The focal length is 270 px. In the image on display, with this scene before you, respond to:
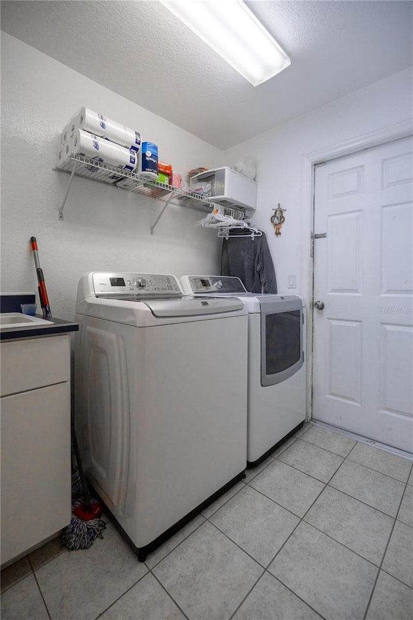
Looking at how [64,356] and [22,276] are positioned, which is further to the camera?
[22,276]

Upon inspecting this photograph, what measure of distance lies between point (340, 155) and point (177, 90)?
127cm

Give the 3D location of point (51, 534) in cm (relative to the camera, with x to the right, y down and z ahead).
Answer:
(-62, 90, 109)

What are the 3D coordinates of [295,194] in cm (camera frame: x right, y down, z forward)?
(73, -95, 225)

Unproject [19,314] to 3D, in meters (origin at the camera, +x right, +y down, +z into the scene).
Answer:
(-0.95, 0.02, 1.38)

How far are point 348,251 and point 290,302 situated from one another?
2.01ft

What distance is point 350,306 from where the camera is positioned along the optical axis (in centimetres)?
204

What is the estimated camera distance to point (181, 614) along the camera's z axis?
0.92 meters

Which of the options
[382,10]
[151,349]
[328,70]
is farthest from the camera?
[328,70]

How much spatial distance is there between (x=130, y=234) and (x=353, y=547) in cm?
212

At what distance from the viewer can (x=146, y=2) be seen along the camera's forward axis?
4.28ft

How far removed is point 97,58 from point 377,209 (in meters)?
2.01

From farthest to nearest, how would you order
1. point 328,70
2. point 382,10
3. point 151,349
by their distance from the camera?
1. point 328,70
2. point 382,10
3. point 151,349

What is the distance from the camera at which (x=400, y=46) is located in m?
1.56

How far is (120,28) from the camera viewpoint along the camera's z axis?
1434 millimetres

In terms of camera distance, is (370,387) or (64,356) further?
(370,387)

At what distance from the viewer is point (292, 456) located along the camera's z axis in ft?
5.87

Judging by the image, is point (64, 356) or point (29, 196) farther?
point (29, 196)

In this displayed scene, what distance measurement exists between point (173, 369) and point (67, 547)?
0.87 m

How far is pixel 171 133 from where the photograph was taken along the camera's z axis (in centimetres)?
223

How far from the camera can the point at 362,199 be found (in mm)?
1958

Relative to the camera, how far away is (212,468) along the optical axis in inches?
52.5

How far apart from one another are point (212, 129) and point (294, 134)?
0.69m
